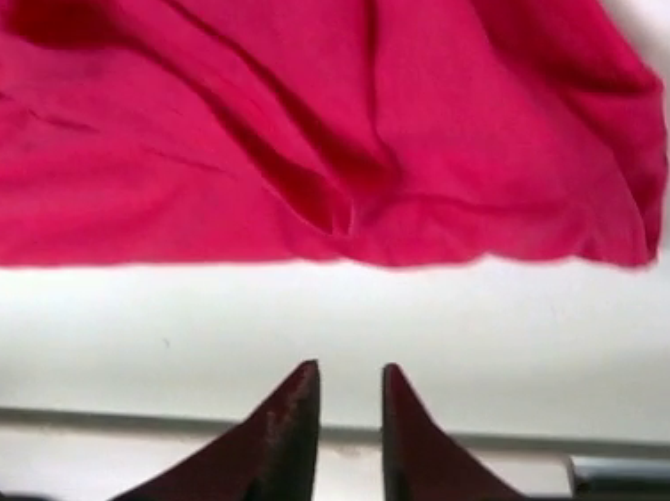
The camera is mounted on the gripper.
lateral correction for the crimson cloth @ [63, 64]: left
fingertip advance needed to reach the crimson cloth @ [63, 64]: 14.0 cm
